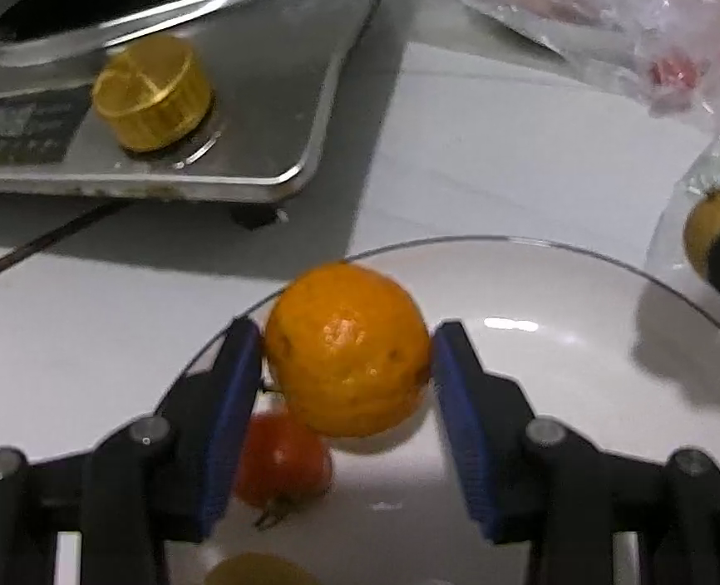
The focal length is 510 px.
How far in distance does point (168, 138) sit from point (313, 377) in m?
0.093

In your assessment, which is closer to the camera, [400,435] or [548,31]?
[400,435]

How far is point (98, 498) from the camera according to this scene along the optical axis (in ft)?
0.208

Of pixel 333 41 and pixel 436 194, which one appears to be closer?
pixel 333 41

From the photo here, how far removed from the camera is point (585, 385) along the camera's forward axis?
146mm

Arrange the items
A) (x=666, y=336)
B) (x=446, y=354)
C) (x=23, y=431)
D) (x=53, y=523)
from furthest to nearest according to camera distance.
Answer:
(x=23, y=431), (x=666, y=336), (x=446, y=354), (x=53, y=523)

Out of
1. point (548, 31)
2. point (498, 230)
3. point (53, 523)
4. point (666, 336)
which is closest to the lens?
point (53, 523)

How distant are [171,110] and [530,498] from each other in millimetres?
142

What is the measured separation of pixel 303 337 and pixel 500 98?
9.28 inches

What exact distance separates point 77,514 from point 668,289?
6.26 inches

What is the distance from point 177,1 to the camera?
0.207 meters

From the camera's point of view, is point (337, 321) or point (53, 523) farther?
point (337, 321)

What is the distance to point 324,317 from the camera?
0.372ft

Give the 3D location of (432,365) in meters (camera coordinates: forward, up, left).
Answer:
(0.118, -0.017, -0.017)

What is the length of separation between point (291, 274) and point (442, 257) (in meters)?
0.072

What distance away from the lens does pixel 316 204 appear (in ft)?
0.771

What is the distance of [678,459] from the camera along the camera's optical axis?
7.1cm

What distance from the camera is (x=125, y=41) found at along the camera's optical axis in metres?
0.205

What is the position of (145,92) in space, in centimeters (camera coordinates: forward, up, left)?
(13.9, 6.0, 6.7)

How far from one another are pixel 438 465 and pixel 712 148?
6.96 inches

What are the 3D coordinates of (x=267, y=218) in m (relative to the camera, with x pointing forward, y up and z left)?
(0.226, 0.033, 0.042)

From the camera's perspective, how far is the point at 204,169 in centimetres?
15.1

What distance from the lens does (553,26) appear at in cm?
27.8
